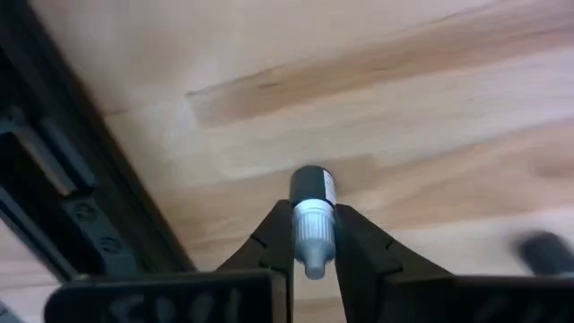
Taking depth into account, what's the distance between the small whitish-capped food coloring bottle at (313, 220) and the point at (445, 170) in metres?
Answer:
Approximately 0.064 meters.
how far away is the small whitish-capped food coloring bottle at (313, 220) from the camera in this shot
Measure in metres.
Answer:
The small whitish-capped food coloring bottle at (313, 220) sits about 0.095 meters away.
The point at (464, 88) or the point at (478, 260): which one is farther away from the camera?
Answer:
The point at (478, 260), I'd say.
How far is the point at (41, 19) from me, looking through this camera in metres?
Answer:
0.112 meters, roughly.
